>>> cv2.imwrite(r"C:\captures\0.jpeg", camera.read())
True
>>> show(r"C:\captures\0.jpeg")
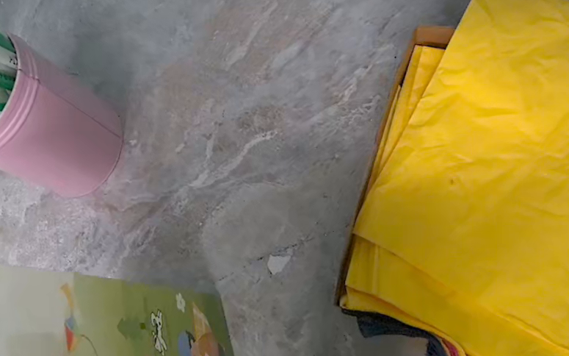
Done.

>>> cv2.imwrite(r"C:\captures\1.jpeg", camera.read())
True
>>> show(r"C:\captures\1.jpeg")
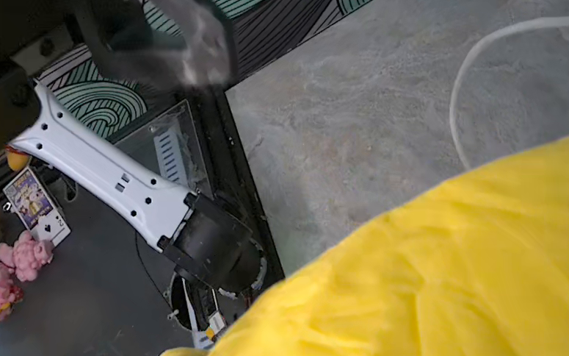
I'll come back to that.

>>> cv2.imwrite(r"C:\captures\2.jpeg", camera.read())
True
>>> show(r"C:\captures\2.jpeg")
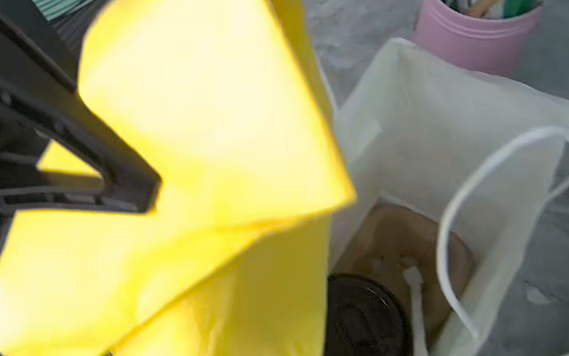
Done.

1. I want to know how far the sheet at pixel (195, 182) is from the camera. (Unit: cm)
About 12.9 cm
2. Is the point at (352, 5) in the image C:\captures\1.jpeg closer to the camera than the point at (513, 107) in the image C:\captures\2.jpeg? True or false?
False
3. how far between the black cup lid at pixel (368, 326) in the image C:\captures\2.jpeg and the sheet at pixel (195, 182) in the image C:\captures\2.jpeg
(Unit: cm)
About 31.0 cm
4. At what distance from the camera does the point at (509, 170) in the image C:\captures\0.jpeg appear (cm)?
About 37.2 cm
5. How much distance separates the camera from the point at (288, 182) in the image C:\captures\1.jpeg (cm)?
About 63.0 cm
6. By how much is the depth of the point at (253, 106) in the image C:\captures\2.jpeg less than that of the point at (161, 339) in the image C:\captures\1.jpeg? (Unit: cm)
47.5 cm
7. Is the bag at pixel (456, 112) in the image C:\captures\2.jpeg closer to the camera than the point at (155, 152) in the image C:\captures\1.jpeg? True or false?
True
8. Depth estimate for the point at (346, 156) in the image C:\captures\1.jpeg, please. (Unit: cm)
About 61.9 cm
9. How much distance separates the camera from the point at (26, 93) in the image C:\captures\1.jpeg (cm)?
About 14.7 cm
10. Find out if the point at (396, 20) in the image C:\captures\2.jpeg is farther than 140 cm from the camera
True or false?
False
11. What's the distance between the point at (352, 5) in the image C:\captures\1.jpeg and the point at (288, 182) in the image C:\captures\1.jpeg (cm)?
About 28.5 cm
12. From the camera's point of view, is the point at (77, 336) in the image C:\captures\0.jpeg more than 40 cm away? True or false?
False
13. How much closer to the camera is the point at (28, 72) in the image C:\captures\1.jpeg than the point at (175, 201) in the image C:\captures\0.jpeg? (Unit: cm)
31.5 cm
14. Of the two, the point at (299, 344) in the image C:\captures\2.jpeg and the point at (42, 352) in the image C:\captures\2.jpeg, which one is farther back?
The point at (299, 344) in the image C:\captures\2.jpeg
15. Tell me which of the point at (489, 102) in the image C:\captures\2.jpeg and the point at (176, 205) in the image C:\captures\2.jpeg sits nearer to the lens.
The point at (176, 205) in the image C:\captures\2.jpeg
